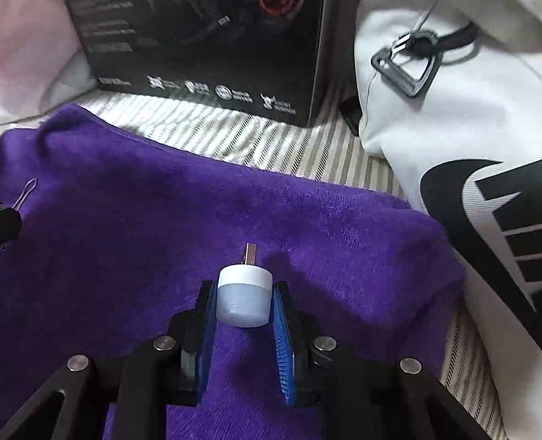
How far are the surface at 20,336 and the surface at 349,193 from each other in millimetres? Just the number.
208
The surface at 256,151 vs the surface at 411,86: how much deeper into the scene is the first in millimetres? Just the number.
73
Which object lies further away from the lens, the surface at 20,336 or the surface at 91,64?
surface at 91,64
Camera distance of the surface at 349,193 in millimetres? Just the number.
133
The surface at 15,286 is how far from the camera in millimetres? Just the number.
124
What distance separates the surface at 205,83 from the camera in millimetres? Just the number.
190
